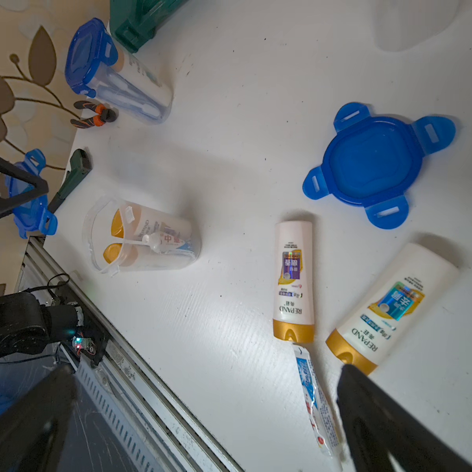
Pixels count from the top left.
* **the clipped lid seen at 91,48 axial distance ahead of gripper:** 13.3 inches
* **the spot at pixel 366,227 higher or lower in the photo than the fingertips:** Higher
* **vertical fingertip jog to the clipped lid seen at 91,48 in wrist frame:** 5.2 inches up
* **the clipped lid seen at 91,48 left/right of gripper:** Left
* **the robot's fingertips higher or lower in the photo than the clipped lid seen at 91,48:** Lower
